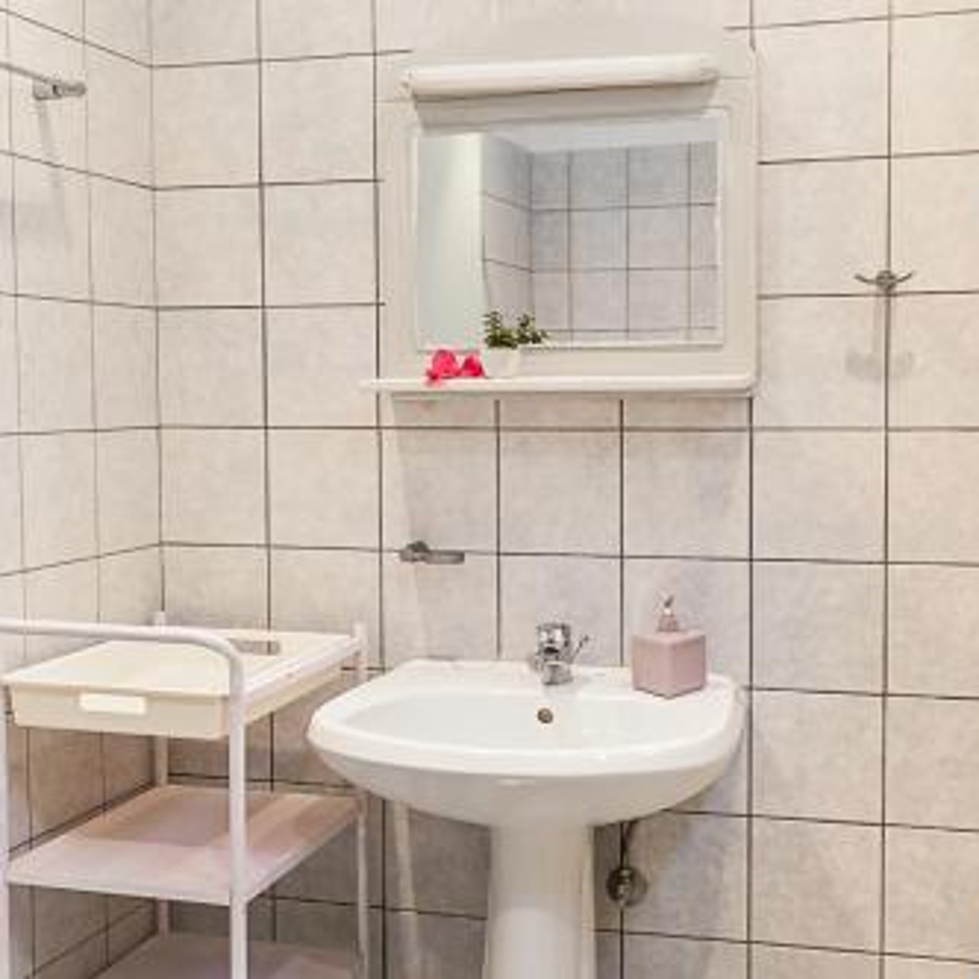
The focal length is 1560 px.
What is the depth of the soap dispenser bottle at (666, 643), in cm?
248.6
